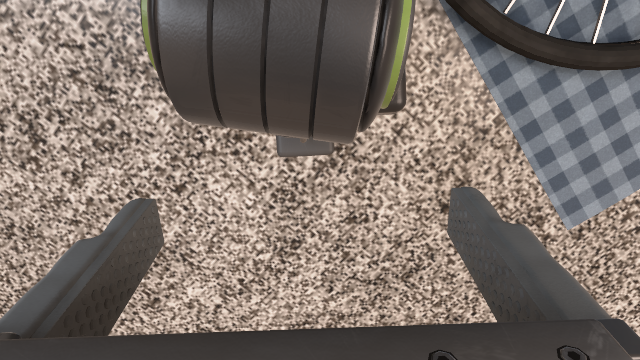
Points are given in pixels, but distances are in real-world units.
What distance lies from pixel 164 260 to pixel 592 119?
688mm

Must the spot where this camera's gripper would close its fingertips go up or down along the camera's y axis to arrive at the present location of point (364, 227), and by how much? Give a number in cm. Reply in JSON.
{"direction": "down", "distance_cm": 6.2}

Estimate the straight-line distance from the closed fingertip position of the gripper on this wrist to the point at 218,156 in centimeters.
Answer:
48.6

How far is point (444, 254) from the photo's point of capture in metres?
0.69

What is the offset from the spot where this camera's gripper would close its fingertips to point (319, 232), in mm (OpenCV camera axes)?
(5, 70, 512)

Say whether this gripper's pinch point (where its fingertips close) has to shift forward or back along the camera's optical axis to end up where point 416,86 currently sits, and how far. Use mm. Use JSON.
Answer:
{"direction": "forward", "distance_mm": 423}

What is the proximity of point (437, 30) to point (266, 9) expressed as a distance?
0.51 m

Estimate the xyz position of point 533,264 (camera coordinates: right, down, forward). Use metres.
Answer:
(0.056, 0.022, 0.111)

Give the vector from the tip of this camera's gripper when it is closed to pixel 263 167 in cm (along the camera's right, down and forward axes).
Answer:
(-7.9, -3.2, 46.9)

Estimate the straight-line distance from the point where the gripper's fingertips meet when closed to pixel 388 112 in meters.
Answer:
0.09

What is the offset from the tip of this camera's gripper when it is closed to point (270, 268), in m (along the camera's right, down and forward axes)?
(-0.076, 0.133, 0.538)

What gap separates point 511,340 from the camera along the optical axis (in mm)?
71

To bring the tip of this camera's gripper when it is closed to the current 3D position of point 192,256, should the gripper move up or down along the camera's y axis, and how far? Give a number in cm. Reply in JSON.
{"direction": "down", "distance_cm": 11.2}

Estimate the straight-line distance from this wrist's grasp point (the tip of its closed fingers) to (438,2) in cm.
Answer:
48.0

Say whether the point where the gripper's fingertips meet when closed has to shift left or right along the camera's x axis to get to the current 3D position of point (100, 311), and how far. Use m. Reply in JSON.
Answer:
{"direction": "left", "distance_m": 0.054}

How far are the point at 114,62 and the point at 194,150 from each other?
15.7 centimetres

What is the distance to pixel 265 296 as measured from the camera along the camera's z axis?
72.3 cm

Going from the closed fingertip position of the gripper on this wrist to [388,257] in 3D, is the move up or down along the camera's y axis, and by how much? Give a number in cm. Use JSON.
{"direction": "down", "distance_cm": 11.4}

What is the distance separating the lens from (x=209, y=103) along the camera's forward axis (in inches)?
4.58

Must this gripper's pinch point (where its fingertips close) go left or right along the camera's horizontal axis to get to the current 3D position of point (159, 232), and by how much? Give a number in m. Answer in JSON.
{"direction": "left", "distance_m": 0.056}
